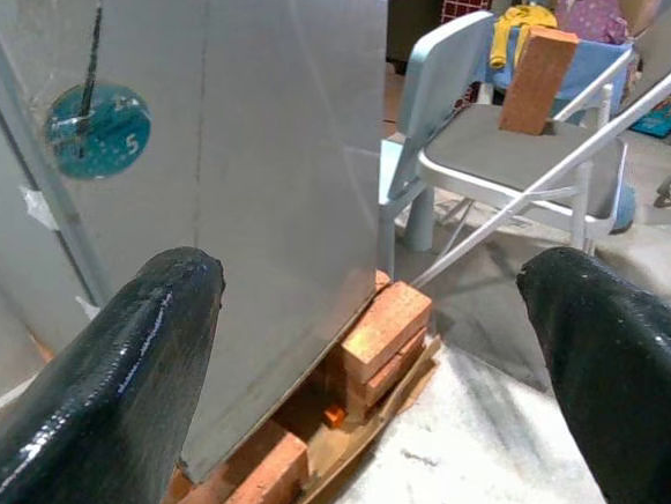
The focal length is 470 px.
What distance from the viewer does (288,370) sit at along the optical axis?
73.0 centimetres

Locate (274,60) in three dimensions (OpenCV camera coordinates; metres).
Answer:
(-0.061, -0.190, 0.460)

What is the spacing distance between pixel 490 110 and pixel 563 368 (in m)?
1.136

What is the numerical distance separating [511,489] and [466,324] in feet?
1.267

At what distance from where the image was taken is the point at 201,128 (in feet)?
1.357

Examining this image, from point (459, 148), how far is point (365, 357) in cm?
46.8

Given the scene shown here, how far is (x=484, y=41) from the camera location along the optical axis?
103.8 cm

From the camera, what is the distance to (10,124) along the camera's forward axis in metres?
0.299

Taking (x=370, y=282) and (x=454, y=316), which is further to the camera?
(x=454, y=316)

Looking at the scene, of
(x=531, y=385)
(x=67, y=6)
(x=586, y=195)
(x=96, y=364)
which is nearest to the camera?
(x=96, y=364)

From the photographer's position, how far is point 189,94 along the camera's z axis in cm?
39.0

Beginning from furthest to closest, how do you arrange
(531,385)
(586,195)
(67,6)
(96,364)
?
(531,385) → (586,195) → (67,6) → (96,364)

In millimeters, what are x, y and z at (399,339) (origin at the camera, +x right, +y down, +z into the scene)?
(120, 164, 885)

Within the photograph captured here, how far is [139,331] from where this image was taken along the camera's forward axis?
6.7cm

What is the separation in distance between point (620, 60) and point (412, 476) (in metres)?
0.953

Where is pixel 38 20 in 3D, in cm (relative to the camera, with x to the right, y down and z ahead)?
(-18.2, -14.2, 28.3)

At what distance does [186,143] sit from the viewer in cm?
40.6

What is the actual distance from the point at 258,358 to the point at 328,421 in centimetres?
35.2

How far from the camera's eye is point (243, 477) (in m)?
0.748

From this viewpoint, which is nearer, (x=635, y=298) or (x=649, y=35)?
(x=635, y=298)

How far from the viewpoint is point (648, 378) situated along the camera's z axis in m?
0.065

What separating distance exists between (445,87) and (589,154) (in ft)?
1.096

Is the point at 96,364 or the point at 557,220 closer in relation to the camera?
the point at 96,364
